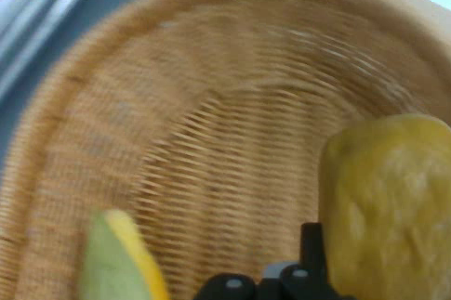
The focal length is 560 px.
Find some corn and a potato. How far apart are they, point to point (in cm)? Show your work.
Corn: at (122, 294), depth ≈ 30.4 cm
Potato: at (403, 220), depth ≈ 14.8 cm
Difference across the image ≈ 13.5 cm
Depth difference = 30.4 - 14.8 = 15.6 cm
Straight-line distance = sqrt(difference across the image^2 + depth difference^2) = sqrt(13.5^2 + 15.6^2) = 20.6 cm
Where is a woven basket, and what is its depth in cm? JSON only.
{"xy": [232, 140], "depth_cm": 36.9}
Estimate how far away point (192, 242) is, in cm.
35.2
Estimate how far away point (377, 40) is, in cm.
34.6
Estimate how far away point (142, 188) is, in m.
0.363
